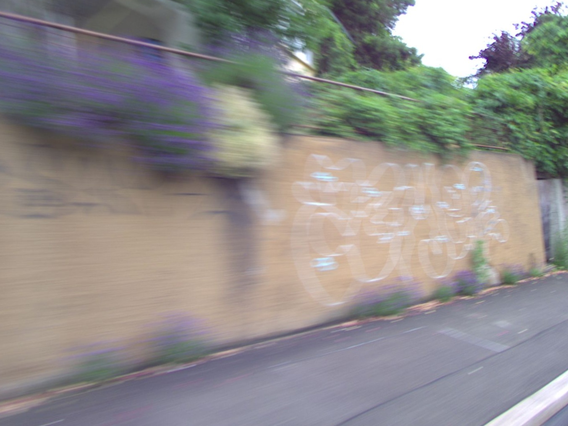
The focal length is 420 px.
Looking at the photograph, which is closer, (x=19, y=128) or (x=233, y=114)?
(x=19, y=128)

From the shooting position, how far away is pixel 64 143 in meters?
3.32

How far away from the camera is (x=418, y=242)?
19.5 feet

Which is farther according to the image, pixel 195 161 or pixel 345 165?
pixel 345 165

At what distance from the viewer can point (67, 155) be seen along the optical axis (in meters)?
3.32

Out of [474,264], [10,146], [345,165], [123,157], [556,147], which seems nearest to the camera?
[10,146]

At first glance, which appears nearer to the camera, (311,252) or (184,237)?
(184,237)

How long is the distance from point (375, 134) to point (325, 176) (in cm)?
118

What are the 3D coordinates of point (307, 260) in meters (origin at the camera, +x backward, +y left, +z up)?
(-4.68, -0.27, -0.51)

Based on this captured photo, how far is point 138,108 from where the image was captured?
345 cm

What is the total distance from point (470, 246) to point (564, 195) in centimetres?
471

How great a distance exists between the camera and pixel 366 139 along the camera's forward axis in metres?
5.41

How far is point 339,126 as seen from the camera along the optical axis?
5.23m

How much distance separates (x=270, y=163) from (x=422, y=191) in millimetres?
2865

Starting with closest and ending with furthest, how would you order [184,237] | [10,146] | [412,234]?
[10,146]
[184,237]
[412,234]

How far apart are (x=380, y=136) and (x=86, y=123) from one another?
148 inches

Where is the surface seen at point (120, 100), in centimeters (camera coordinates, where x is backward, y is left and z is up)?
(-330, 124, 83)

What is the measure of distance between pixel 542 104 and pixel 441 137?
12.8 feet

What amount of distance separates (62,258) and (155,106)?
133 centimetres

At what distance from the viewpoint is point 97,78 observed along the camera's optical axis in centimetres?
361

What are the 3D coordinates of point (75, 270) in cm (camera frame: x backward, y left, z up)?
(-333, 159, -42)

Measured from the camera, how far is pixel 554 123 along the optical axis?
915cm

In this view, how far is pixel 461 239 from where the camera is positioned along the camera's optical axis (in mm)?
6583
